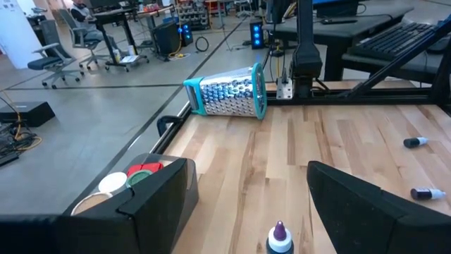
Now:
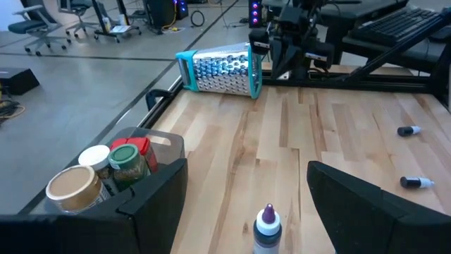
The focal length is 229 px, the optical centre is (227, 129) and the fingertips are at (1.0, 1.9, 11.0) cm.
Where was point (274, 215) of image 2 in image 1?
[285, 232]
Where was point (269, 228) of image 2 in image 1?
[281, 245]
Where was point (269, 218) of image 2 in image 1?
[280, 235]
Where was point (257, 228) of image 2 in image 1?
[270, 246]
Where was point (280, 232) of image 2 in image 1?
[292, 248]
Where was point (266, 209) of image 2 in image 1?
[276, 227]
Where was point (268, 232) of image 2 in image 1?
[281, 249]
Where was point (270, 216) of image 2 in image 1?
[281, 233]
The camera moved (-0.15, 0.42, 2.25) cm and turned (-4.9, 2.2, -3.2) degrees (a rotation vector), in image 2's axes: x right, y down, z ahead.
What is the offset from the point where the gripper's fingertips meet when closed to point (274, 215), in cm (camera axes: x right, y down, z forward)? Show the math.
Match in image 1: (285, 232)
Lens distortion: small
Without the rotation = (285, 232) rotated by (4.9, -2.2, 3.2) degrees = (269, 211)
Parallax in x = 269 − 274 = -5 px, too small to triangulate
Depth ≈ 25.9 cm
Right of the camera = (x − centre x) × depth / focal length = (274 − 227) × 25.9 / 229 = 5.3 cm
Down from the camera = (y − centre y) × depth / focal length = (215 − 129) × 25.9 / 229 = 9.7 cm
From the fingertips = (right, down, depth) − fingertips = (5.3, 9.7, 25.9) − (1.0, 1.9, 11.0) = (4.3, 7.8, 14.9) cm
Would closing now pinch that exact spot? no
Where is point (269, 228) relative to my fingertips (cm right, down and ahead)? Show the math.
Match in image 1: (281, 245)
Lens distortion: small
Without the rotation = (281, 245) rotated by (4.9, -2.2, 3.2) degrees = (264, 223)
Parallax in x = 264 − 269 = -5 px, too small to triangulate
Depth ≈ 25.6 cm
Right of the camera = (x − centre x) × depth / focal length = (269 − 227) × 25.6 / 229 = 4.7 cm
Down from the camera = (y − centre y) × depth / focal length = (228 − 129) × 25.6 / 229 = 11.1 cm
From the fingertips = (right, down, depth) − fingertips = (4.7, 11.1, 25.6) − (1.0, 1.9, 11.0) = (3.7, 9.2, 14.6) cm
Would closing now pinch that exact spot? no
